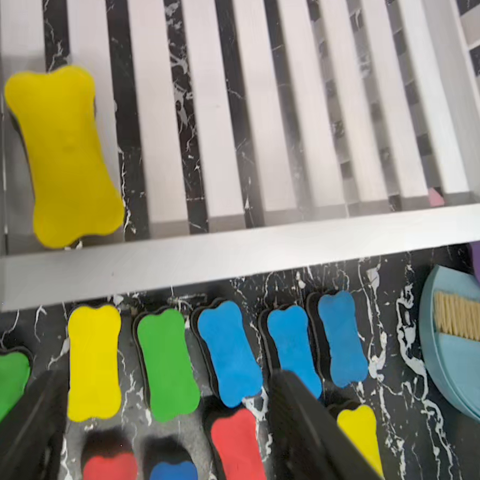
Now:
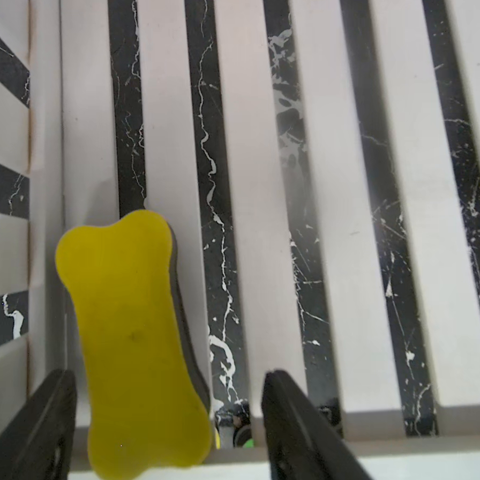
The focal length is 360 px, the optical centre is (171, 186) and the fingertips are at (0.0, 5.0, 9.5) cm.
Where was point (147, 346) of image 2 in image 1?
[77, 155]
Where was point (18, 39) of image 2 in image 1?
out of view
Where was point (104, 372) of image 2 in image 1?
[45, 172]
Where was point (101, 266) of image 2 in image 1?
[41, 100]
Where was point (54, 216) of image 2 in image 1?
out of view
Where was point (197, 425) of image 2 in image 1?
[114, 205]
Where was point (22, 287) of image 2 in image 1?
out of view
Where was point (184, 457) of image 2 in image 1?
[105, 225]
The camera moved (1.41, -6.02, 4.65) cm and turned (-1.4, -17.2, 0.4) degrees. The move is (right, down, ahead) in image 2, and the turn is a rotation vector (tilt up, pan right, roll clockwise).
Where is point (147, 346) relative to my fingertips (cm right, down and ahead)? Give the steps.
Same point in image 1: (77, 155)
Lens distortion: small
With the camera's turn undone = (77, 155) rotated by (1.4, 17.2, -0.4) degrees = (187, 147)
Disparity in y = 147 − 346 = -199 px
Pixels from centre = 147 − 186 = -39 px
Depth = (focal length × move down − pixels from centre × move ahead) / disparity = (360 × (-6.02) − (-39) × 4.65) / (-199) = (-2167.2 − (-181.35)) / (-199) = -1985.85 / (-199) = 10.0 cm
Right of the camera ≈ -0.7 cm
Down from the camera ≈ 4.2 cm
Offset = (right, down, depth) − fingertips = (-0.7, 4.2, 10.0) − (0.0, 5.0, 9.5) = (-0.7, -0.8, 0.5) cm
Between the fingers? maybe
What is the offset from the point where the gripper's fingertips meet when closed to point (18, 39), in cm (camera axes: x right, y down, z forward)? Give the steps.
Same point in image 1: out of view, so can't triangulate
Depth by eye ≈ 12.3 cm
Right of the camera ≈ -5.2 cm
Down from the camera ≈ -4.7 cm
Offset = (right, down, depth) − fingertips = (-5.2, -4.7, 12.3) − (0.0, 5.0, 9.5) = (-5.2, -9.7, 2.8) cm
Between the fingers? no
